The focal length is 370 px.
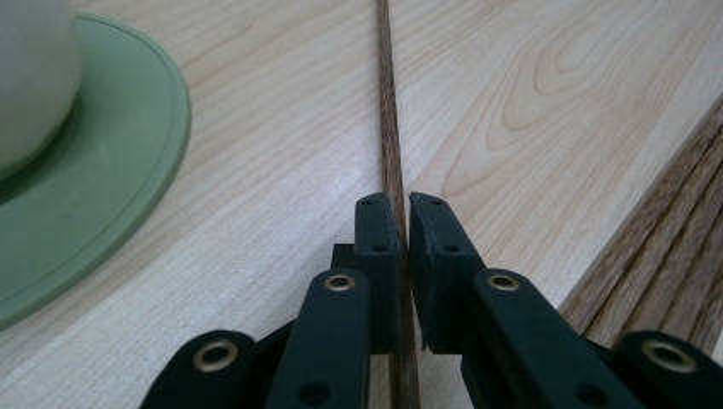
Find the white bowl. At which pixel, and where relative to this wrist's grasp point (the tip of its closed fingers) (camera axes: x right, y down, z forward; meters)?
(29, 77), offset (-0.099, -0.042, -0.015)

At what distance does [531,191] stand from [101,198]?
0.15 m

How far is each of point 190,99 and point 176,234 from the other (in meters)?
0.06

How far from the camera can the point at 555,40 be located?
188mm

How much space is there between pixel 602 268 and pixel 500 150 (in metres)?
0.06

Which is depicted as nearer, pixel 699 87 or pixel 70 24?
pixel 70 24

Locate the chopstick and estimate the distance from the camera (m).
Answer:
(391, 128), 0.149 m

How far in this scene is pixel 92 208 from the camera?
119 mm

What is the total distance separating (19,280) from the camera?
10.6 cm

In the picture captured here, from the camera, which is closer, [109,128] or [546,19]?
[109,128]

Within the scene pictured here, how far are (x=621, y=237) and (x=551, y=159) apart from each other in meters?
0.04

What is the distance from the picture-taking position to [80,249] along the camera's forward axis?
0.367 ft

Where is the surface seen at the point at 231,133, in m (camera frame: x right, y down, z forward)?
(-0.051, -0.028, 0.144)

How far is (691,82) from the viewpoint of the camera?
175 millimetres

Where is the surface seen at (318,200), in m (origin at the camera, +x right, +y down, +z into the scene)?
(-0.015, -0.002, 0.130)

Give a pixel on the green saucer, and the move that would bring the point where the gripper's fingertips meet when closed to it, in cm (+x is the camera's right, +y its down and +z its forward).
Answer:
(103,171), offset (-9.9, -1.9, 1.3)

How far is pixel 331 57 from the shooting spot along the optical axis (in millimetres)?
172

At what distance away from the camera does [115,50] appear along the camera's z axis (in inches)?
6.30

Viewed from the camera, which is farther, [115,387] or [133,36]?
[133,36]

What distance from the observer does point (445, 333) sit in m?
0.08
